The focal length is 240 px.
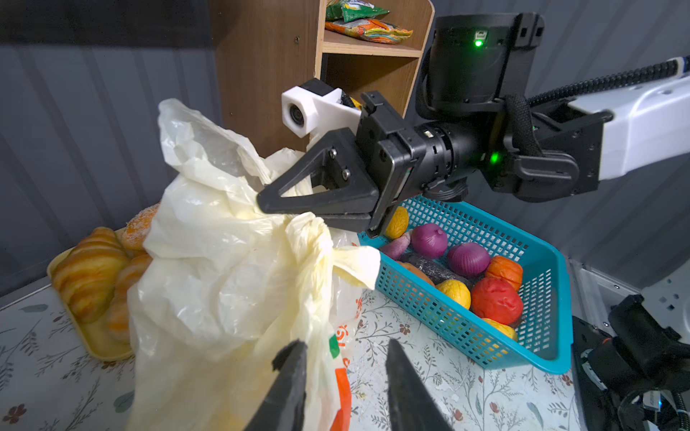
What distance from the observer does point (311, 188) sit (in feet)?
0.594

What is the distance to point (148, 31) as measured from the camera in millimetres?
360

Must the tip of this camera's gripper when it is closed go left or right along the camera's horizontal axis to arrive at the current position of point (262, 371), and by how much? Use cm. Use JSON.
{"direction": "left", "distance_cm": 4.0}

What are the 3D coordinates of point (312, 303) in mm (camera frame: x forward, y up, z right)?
(109, -37, -15)

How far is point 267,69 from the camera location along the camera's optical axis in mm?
376

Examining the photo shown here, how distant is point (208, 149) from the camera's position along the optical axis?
16.1 cm

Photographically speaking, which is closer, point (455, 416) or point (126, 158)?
point (455, 416)

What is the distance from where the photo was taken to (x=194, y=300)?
0.141 meters

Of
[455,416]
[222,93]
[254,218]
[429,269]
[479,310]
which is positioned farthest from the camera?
[222,93]

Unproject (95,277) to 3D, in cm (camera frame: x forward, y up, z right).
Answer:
(32.3, -7.7, -33.5)

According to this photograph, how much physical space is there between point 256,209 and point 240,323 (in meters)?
0.065

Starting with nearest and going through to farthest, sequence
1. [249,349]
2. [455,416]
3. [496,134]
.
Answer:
[249,349]
[496,134]
[455,416]

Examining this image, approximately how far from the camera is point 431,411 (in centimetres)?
6.2

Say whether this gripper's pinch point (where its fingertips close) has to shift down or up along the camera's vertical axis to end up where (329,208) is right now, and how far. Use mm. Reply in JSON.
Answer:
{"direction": "up", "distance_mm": 56}

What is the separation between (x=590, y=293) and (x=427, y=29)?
2.068 feet

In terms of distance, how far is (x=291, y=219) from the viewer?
6.26 inches

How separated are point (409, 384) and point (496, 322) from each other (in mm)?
388

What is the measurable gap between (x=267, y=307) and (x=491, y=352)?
329mm

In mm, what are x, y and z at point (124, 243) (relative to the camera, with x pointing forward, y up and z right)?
(354, -37, -323)

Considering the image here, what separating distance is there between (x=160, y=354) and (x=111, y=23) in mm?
420

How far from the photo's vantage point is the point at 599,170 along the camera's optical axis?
0.168 meters

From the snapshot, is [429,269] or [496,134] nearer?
[496,134]

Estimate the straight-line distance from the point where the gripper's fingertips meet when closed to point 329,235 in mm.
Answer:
58

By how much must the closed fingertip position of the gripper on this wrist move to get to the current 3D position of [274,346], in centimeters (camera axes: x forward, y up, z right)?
(2.6, -1.0, -3.4)

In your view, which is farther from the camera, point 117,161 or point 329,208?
point 117,161

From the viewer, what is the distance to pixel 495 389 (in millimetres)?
344

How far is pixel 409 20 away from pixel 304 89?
423mm
